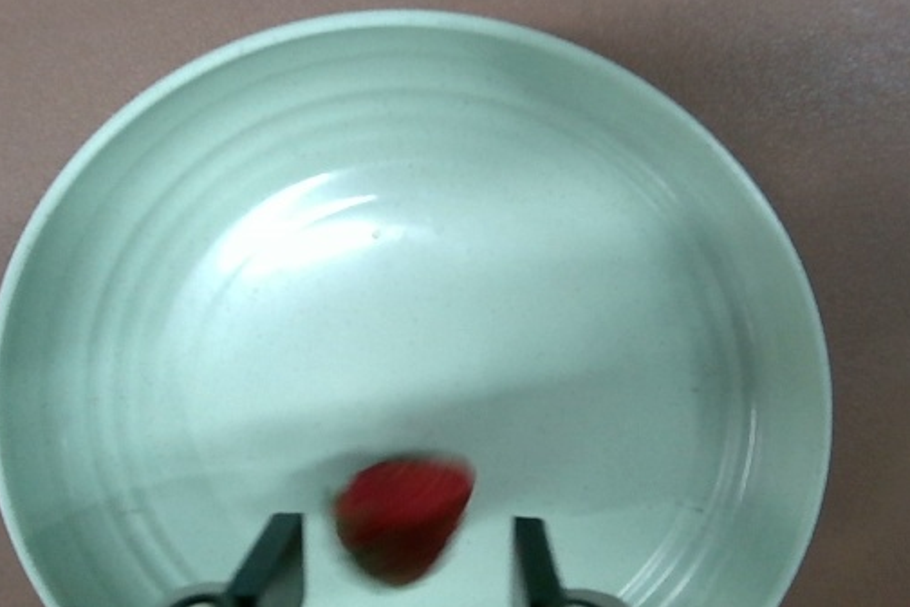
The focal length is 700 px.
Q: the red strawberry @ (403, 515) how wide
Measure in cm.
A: Just about 3.0 cm.
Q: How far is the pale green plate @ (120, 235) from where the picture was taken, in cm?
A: Roughly 16.4 cm.
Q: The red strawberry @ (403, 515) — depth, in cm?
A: Roughly 17.6 cm.
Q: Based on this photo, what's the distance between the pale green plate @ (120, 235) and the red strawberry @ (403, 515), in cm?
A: 9.6 cm or so.
